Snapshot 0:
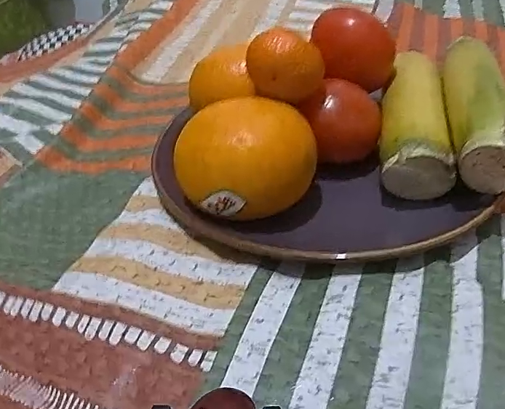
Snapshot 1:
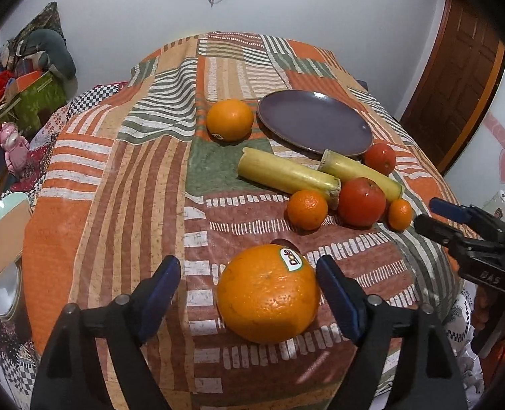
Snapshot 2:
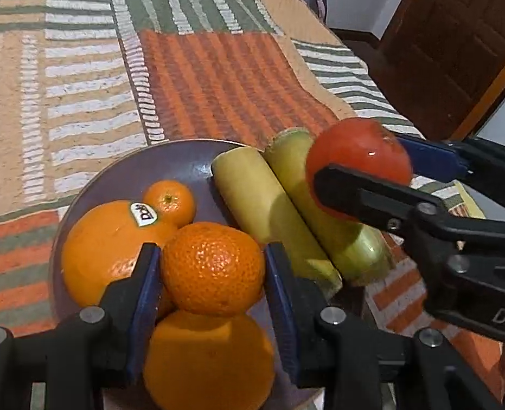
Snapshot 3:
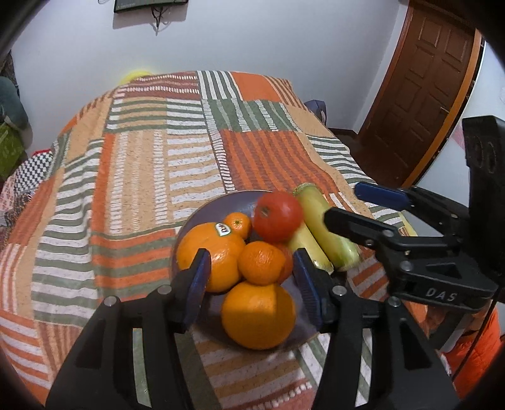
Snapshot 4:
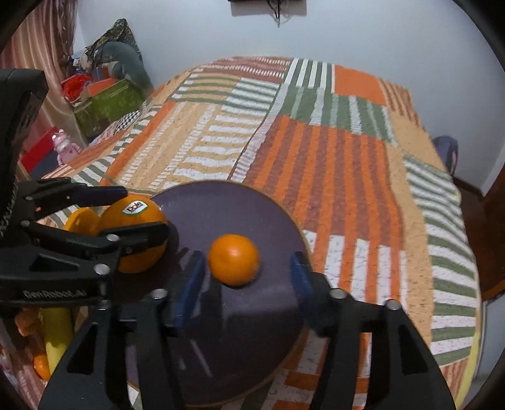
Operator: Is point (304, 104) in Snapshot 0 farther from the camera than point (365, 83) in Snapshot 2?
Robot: nope
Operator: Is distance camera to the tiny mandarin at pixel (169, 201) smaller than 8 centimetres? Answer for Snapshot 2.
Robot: nope
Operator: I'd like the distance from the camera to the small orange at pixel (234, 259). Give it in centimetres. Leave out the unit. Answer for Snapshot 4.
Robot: 12.6
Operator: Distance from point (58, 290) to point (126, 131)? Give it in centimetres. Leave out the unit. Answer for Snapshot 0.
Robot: 14.9
